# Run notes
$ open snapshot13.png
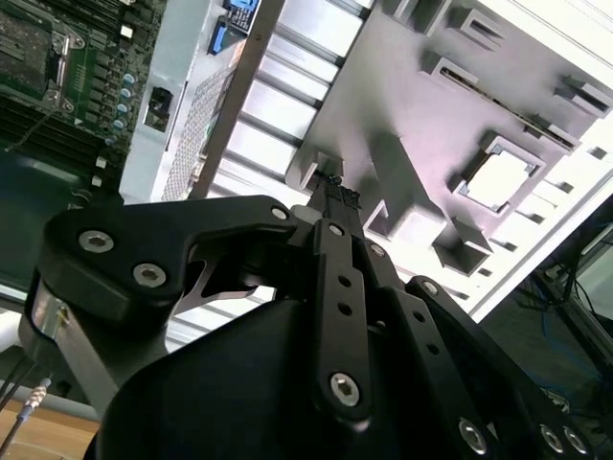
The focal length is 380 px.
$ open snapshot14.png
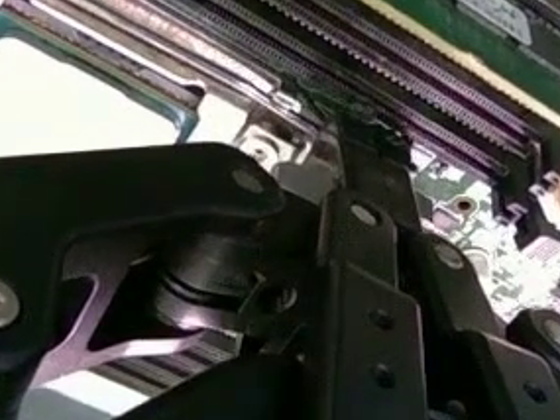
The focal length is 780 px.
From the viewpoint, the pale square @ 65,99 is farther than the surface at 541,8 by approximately 3 centimetres.
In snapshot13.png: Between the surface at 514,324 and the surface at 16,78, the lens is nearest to the surface at 16,78.
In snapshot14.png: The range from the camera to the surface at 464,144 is 15 centimetres.
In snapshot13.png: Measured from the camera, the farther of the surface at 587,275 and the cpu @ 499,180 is the surface at 587,275.
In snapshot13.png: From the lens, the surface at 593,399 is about 185 centimetres away.
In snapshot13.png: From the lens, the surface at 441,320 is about 11 centimetres away.
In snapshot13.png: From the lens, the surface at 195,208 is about 10 centimetres away.
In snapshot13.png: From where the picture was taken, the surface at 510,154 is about 33 centimetres away.
